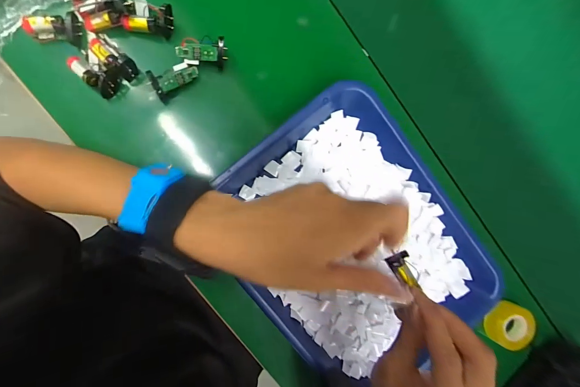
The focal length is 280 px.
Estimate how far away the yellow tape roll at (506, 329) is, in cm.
38.6
